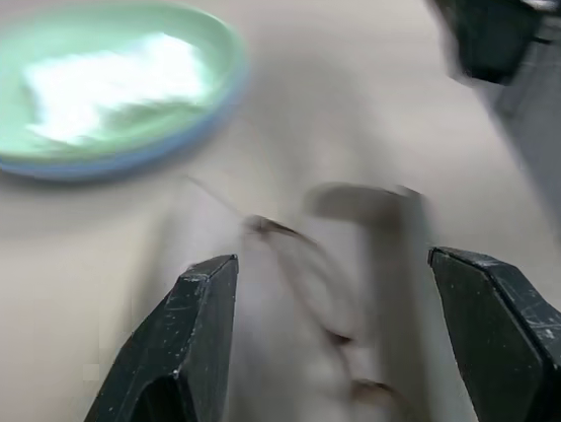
Operator: Is the point at (156, 46) nearer the camera than the point at (496, 173) is? Reply YES or NO.
Robot: NO
Operator: I'd like the distance from the camera to the point at (39, 121). Write numbers in words.
Robot: twenty-four centimetres
Operator: Work out how far the point at (546, 252) is from the camera's viewpoint. Write numbers in words.
Robot: eighteen centimetres
